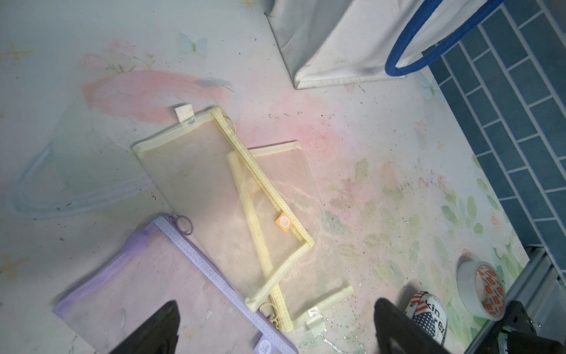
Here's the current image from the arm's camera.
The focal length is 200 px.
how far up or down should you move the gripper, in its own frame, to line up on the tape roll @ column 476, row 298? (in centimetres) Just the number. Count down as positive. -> 22.2
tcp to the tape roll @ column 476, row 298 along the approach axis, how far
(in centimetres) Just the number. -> 16.4
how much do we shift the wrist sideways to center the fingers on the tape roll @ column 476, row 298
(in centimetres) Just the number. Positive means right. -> 34.7
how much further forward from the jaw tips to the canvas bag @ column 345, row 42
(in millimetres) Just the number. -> 284
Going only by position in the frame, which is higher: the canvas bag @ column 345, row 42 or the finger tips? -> the canvas bag @ column 345, row 42
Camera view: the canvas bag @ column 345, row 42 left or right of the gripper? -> right
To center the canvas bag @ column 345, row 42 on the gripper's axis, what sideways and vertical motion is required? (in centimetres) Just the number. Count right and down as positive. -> [9.9, -13.7]
